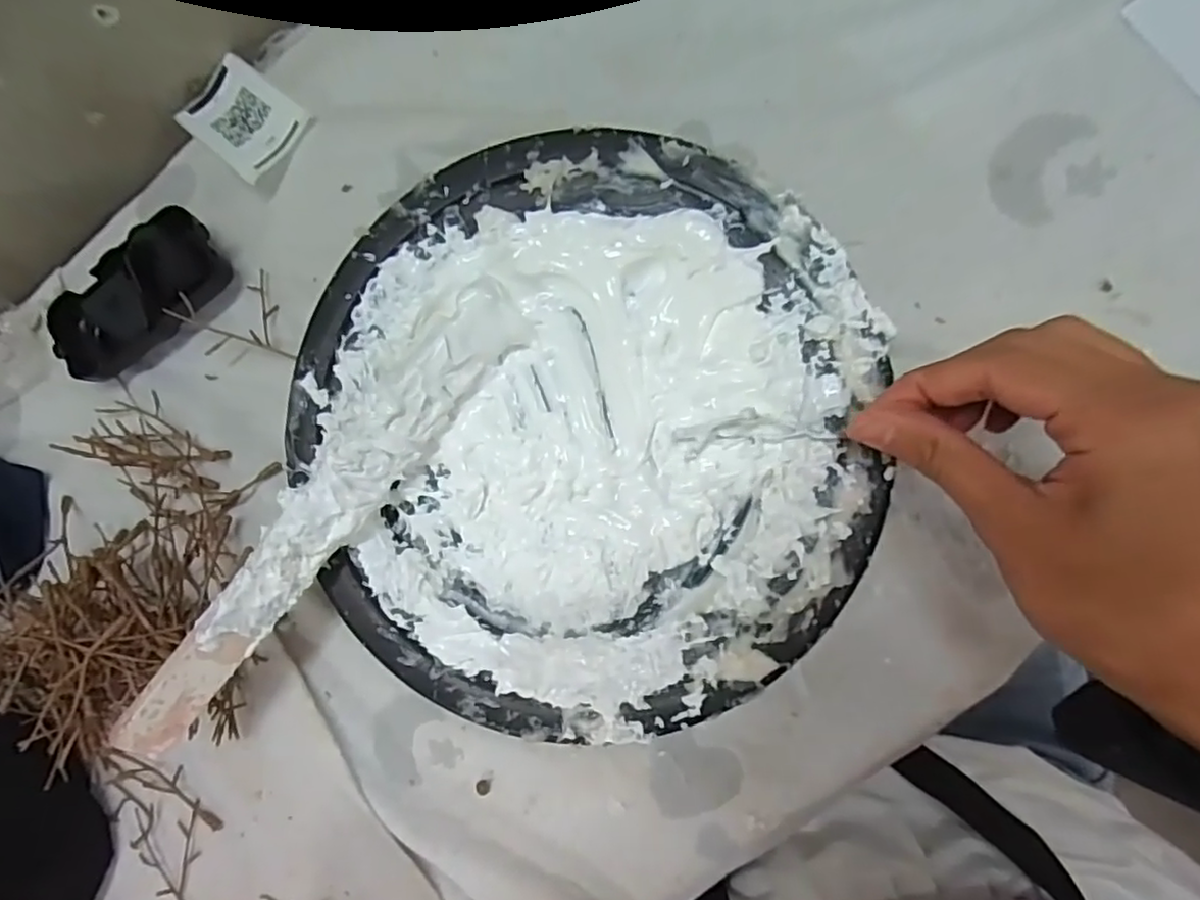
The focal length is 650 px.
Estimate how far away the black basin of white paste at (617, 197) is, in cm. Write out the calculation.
Edges: (578, 129), (578, 743)
True size: about 29.5 cm
Size in pixels = 743 - 129 = 614 px
Distance = focal length * true size / size in pixels = 650 * 29.5 / 614 = 31.2 cm
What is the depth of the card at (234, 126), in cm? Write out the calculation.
Edges: (207, 82), (289, 151)
True size: about 6.0 cm
Size in pixels = sqrt((289 - 207)^2 + (151 - 82)^2) = 107 px
Distance = focal length * true size / size in pixels = 650 * 6.0 / 107 = 36.4 cm
